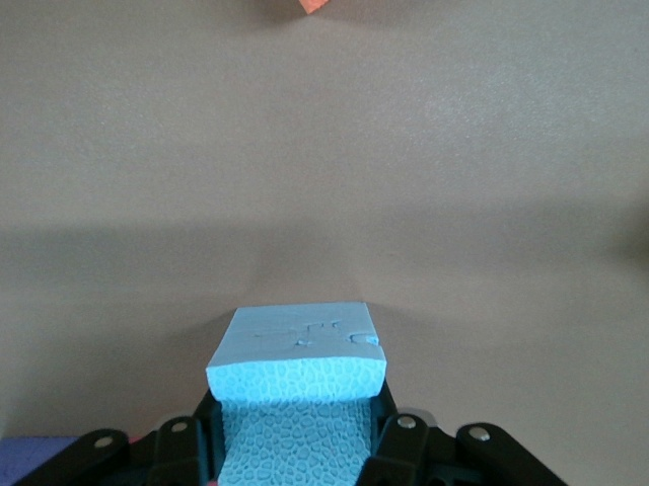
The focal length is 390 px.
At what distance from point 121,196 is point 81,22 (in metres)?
0.073

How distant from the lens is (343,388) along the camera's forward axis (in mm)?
126

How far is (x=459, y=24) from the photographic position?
0.542ft

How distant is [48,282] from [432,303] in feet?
0.588

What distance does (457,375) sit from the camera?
0.633 ft

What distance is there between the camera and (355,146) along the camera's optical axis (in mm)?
173

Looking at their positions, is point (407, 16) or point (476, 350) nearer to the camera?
point (407, 16)

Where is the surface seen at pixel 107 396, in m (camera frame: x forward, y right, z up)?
(0.191, -0.108, -0.075)

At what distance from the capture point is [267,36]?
0.537ft

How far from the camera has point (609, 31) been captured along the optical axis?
167 mm

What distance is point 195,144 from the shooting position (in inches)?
6.73

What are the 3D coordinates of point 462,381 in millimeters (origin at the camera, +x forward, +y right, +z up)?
(193, 67, -68)

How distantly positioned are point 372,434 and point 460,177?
11.4 cm

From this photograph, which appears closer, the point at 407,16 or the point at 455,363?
the point at 407,16

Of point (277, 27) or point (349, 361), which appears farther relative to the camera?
point (277, 27)

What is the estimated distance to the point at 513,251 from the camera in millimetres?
182

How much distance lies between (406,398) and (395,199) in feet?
0.324

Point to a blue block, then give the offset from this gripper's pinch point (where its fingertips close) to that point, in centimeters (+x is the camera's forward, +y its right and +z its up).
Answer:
[299,390], offset (-3.9, 0.2, 1.3)
